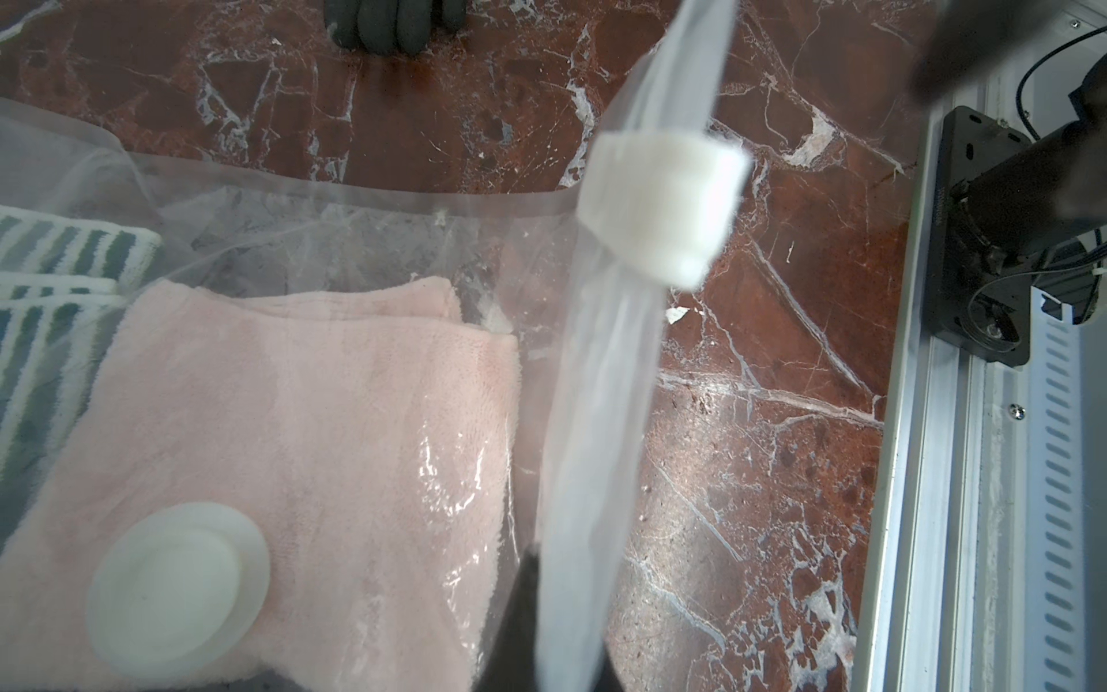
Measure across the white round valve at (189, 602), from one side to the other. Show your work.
Physical size ≈ 5.6 cm
Edges: (120, 536), (233, 645)
Size in pixels = √((233 - 120)² + (645 - 536)²) = 157 px
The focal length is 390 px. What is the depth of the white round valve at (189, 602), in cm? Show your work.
Depth = focal length · physical size / size in pixels = 390 · 5.6 / 157 = 13.9 cm
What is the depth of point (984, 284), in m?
0.27
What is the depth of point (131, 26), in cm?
25.2
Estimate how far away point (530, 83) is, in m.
0.28
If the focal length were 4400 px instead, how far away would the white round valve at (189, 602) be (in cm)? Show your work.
Depth = focal length · physical size / size in pixels = 4400 · 5.6 / 157 = 156.9 cm
